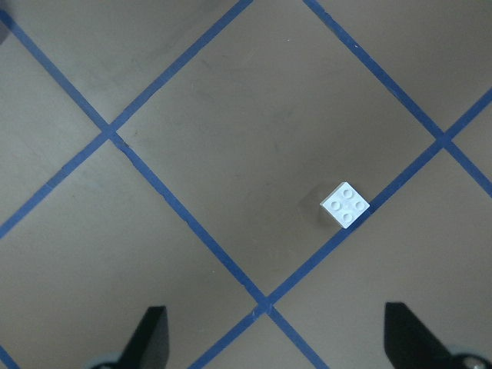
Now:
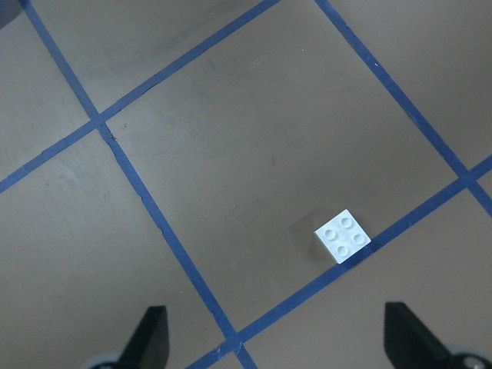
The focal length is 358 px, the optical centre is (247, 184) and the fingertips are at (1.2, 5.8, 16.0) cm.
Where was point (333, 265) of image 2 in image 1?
[340, 229]
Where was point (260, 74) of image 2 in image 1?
[252, 68]
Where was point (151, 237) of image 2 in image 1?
[179, 230]
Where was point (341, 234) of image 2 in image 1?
[344, 204]
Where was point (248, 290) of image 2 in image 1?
[271, 260]
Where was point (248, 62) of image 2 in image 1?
[240, 58]
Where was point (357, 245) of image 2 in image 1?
[358, 211]
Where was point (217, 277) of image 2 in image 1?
[242, 254]
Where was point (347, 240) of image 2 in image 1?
[349, 208]
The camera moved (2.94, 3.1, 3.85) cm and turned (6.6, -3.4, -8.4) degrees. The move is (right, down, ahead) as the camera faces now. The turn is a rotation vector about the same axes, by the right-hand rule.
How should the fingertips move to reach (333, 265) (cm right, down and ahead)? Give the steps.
Same point in image 1: (340, 229)
Lens distortion: small
With the camera's turn undone = (340, 229) rotated by (-6.6, 3.4, 8.4) degrees = (354, 288)
Parallax in y = 288 - 265 = 23 px
Pixels from centre = 288 - 184 = 104 px
Depth = (focal length × move down - pixels from centre × move ahead) / parallax = (358 × 3.1 - 104 × 3.85) / 23 = (1109.8 - 400.4) / 23 = 709.4 / 23 = 30.8 cm
Right of the camera = (x - centre x) × depth / focal length = (333 - 247) × 30.8 / 358 = 7.4 cm
Down from the camera = (y - centre y) × depth / focal length = (265 - 184) × 30.8 / 358 = 7.0 cm
Offset = (right, down, depth) - fingertips = (7.4, 7.0, 30.8) - (1.2, 5.8, 16.0) = (6.2, 1.2, 14.8) cm
Is that point where the fingertips would close? no
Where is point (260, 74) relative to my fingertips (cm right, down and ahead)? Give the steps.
Same point in image 1: (252, 68)
Lens distortion: small
With the camera's turn undone = (252, 68) rotated by (-6.6, 3.4, 8.4) degrees = (286, 115)
Parallax in y = 115 - 74 = 41 px
Pixels from centre = 115 - 184 = -69 px
Depth = (focal length × move down - pixels from centre × move ahead) / parallax = (358 × 3.1 - (-69) × 3.85) / 41 = (1109.8 - (-265.65)) / 41 = 1375.45 / 41 = 33.5 cm
Right of the camera = (x - centre x) × depth / focal length = (260 - 247) × 33.5 / 358 = 1.2 cm
Down from the camera = (y - centre y) × depth / focal length = (74 - 184) × 33.5 / 358 = -10.3 cm
Offset = (right, down, depth) - fingertips = (1.2, -10.3, 33.5) - (1.2, 5.8, 16.0) = (0.0, -16.1, 17.5) cm
Is that point where the fingertips would close? no
